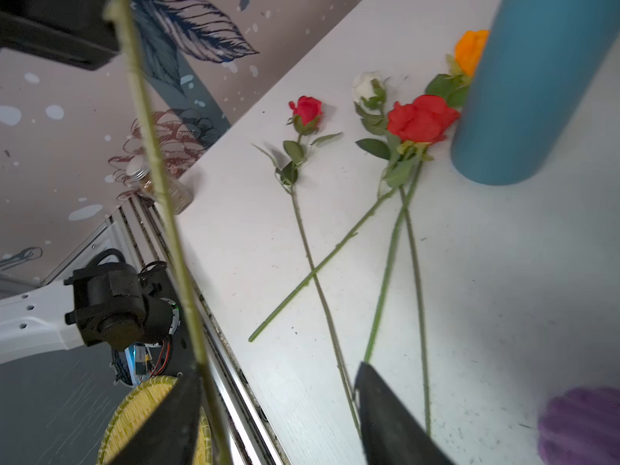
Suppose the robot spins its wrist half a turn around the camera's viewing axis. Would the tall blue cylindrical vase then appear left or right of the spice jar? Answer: left
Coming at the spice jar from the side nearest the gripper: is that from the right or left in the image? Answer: right
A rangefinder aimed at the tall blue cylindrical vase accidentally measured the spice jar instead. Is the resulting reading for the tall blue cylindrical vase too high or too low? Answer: too high
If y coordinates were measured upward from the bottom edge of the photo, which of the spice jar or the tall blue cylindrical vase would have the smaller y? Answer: the spice jar
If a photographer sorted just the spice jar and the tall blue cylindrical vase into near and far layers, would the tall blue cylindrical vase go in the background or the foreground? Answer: the foreground
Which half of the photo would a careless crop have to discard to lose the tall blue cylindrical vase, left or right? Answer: right
